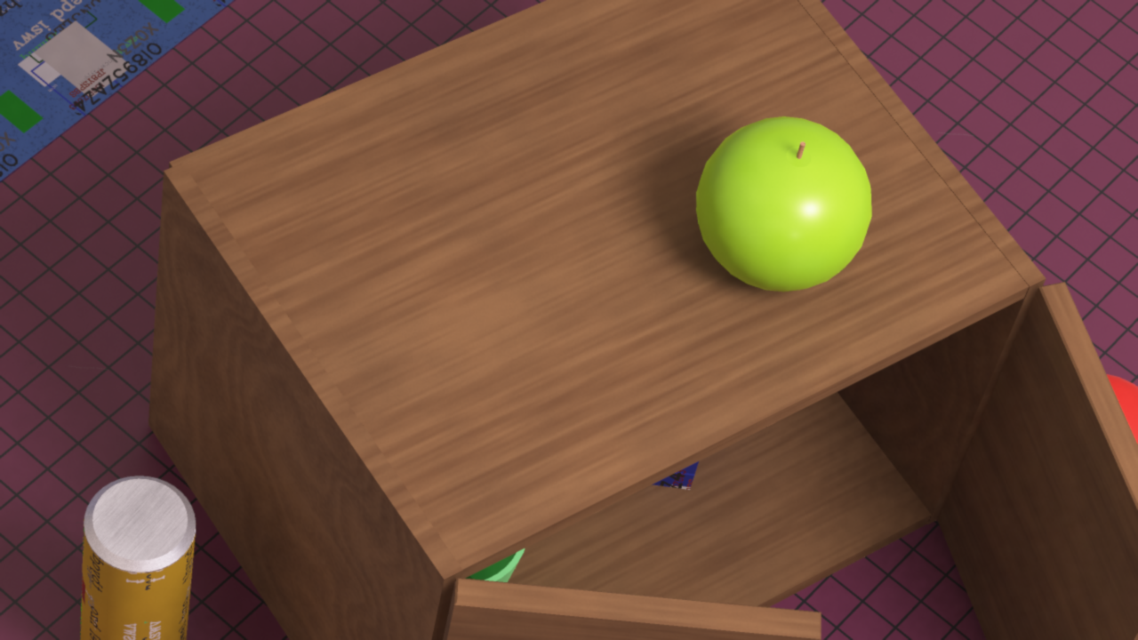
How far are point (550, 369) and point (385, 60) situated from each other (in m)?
0.426

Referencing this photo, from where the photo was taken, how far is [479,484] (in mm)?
1597

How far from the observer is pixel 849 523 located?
73.66 inches

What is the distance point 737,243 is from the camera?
1.632 meters

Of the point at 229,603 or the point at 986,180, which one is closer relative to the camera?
the point at 229,603

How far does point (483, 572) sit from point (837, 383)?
24.9 centimetres

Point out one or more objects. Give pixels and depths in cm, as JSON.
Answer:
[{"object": "can", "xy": [137, 562], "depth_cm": 166.1}]

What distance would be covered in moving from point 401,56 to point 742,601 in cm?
39.6

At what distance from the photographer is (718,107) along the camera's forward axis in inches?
68.32

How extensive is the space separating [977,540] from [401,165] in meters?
0.380

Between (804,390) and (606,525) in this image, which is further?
(606,525)

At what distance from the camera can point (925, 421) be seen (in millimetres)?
1845

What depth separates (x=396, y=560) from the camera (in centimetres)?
161.1

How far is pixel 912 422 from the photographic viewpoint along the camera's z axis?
185.7 centimetres

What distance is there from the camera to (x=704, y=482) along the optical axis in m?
1.873

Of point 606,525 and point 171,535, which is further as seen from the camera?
point 606,525

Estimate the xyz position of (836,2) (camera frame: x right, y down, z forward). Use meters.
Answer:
(0.158, -0.188, 2.082)

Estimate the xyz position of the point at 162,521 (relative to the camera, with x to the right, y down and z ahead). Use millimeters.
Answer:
(-194, 96, 1675)
